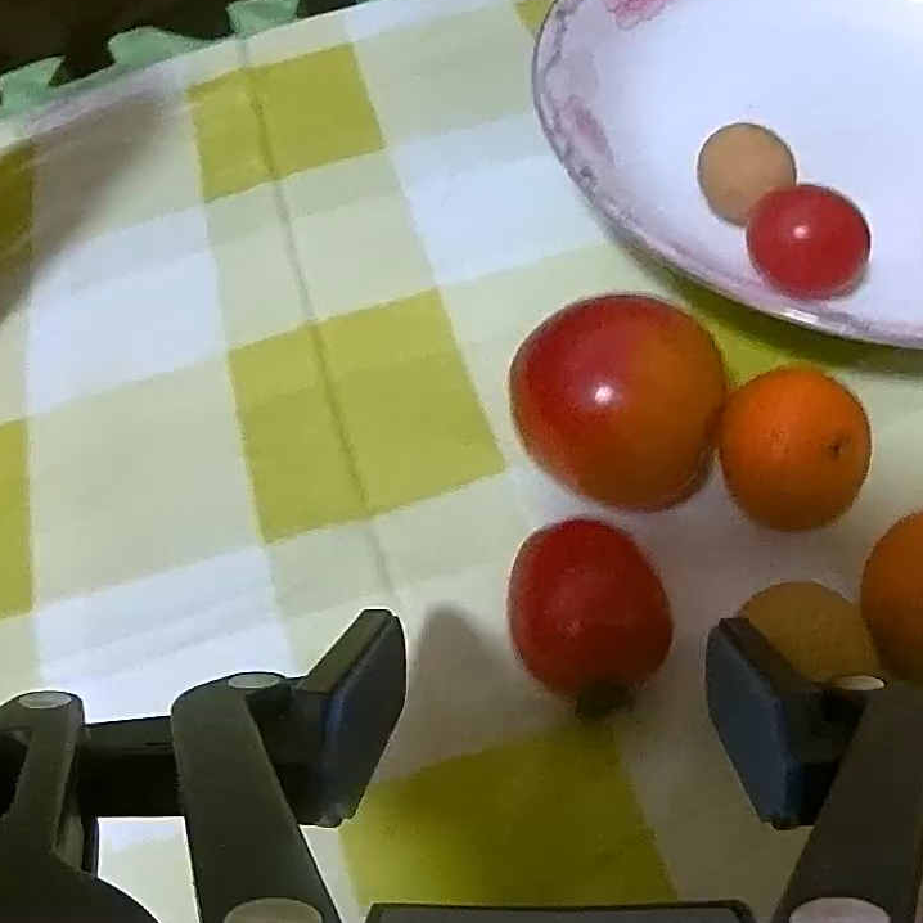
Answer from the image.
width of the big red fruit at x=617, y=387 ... 4.2 cm.
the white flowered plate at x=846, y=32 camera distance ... 28.1 cm.
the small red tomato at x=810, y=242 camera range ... 20.6 cm.
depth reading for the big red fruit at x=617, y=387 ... 18.0 cm.
